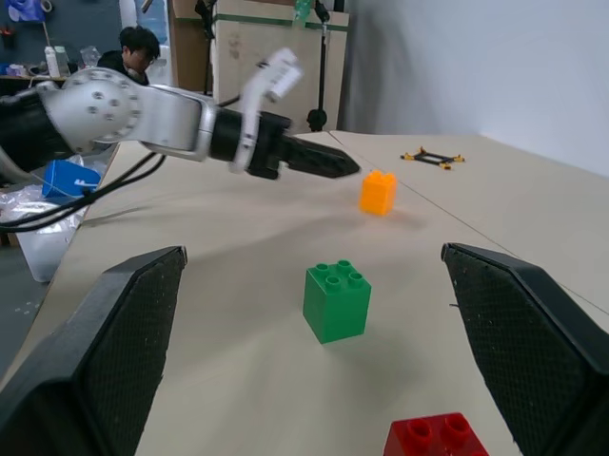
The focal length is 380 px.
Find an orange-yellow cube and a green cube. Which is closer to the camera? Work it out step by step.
Orange-yellow cube: pixel (379, 185), depth ≈ 41.3 cm
Green cube: pixel (337, 292), depth ≈ 23.2 cm
Depths: 23.2 < 41.3
Answer: green cube
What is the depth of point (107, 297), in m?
0.069
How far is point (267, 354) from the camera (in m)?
0.230
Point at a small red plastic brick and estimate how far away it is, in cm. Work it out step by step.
Position in the image: (441, 434)
Edge pixels: (389, 434), (474, 434)
Apparent size = 474 - 389 = 85 px
True size ≈ 3.1 cm
Depth = focal length · true size / apparent size = 380 · 3.1 / 85 = 13.9 cm
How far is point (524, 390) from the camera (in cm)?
7.0
